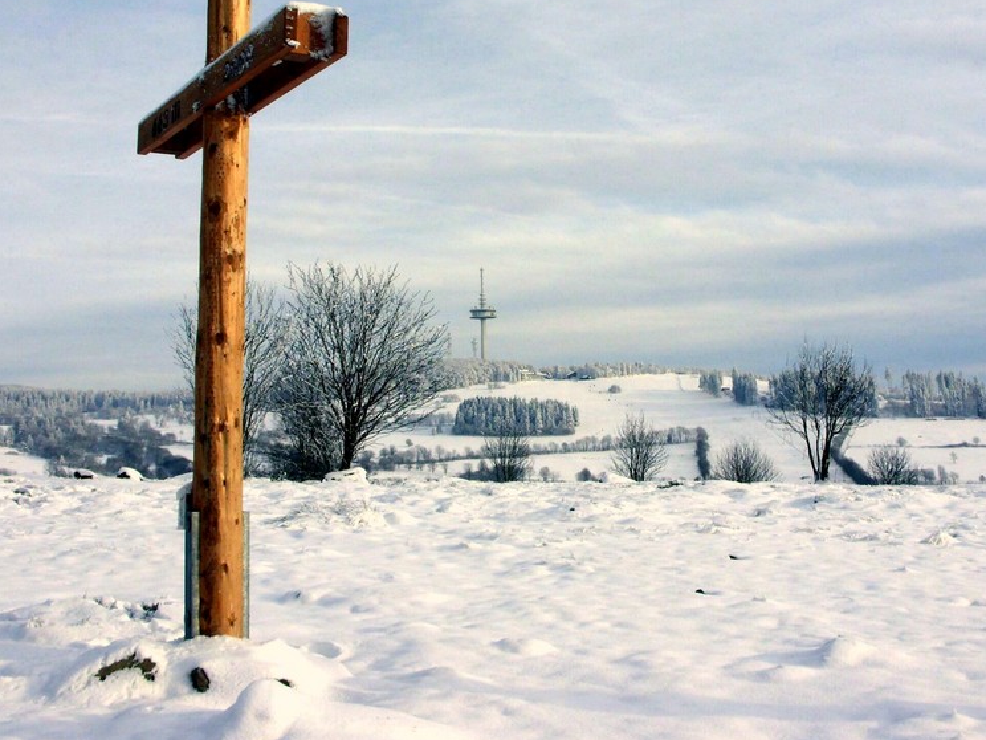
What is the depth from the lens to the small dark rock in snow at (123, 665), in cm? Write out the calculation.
Edges: (97, 670), (157, 669)
True size across the view ≈ 31.5 cm
Size in the image = sqrt((157 - 97)^2 + (670 - 669)^2) = 60 px
Focal length ≈ 840 px
Depth = focal length * true size / size in the image = 840 * 31.5 / 60 = 441.0 cm
